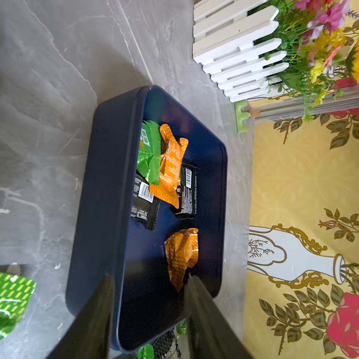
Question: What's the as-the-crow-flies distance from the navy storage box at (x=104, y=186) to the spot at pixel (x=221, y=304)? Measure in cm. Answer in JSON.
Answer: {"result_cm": 40.3}

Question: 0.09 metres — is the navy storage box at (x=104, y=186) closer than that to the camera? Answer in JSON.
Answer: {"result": false}

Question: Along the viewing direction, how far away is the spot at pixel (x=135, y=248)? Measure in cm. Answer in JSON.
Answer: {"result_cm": 21.8}

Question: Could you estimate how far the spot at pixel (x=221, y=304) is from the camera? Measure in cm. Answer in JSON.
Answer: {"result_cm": 44.2}

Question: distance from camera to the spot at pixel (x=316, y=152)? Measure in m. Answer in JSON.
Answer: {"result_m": 0.662}

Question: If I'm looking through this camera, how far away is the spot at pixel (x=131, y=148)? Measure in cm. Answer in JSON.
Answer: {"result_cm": 14.2}

